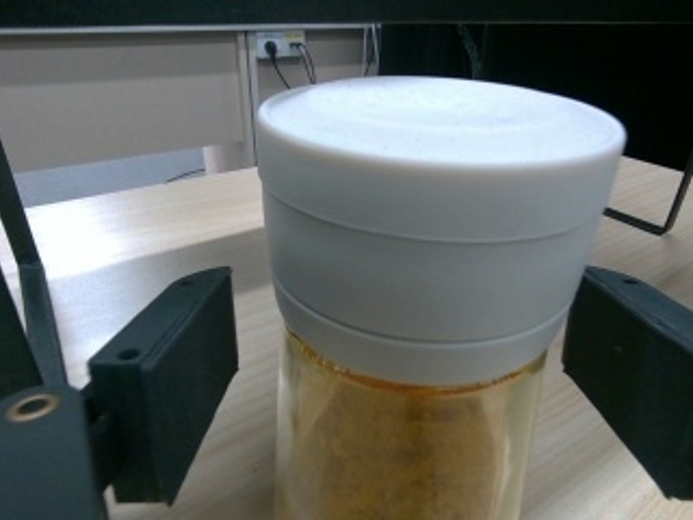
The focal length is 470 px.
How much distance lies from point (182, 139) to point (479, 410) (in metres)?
1.43

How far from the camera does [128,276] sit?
0.804 ft

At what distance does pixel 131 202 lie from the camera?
0.33 metres

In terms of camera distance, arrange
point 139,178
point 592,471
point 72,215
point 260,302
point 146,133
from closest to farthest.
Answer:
point 592,471, point 260,302, point 72,215, point 146,133, point 139,178

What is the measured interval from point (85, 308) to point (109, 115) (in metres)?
1.20

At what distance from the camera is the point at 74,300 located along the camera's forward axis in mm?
230

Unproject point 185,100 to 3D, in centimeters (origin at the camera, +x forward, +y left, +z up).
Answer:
(131.9, 44.6, 44.2)

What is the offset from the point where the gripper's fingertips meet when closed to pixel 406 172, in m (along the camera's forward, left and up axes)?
(-0.063, 0.008, 0.017)

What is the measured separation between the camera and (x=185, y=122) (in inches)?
52.83

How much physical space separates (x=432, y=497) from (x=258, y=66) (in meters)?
1.48

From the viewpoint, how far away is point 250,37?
1347 mm

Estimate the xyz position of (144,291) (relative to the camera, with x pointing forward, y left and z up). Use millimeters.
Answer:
(233, 99, -15)

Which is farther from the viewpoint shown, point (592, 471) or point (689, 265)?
point (689, 265)

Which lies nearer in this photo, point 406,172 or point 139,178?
point 406,172

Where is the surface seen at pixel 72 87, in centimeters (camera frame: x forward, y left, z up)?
(117.5, 67.2, 42.4)

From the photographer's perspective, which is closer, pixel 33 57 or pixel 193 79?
pixel 33 57

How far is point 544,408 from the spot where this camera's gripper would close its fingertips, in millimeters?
95

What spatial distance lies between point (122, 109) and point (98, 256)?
3.777 ft

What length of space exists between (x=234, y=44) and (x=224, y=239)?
122.2 cm

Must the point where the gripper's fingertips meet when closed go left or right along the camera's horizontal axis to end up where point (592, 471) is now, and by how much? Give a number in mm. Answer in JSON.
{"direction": "right", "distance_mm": 65}

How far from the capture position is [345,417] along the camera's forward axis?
0.230ft

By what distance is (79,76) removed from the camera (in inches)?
46.17

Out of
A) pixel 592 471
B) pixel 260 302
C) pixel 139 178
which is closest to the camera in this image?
pixel 592 471

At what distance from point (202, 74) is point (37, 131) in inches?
16.99

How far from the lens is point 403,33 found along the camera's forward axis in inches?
47.54

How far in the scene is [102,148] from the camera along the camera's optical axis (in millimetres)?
1265

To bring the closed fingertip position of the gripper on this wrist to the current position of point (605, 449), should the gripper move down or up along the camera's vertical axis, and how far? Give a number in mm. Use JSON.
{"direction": "down", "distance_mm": 56}
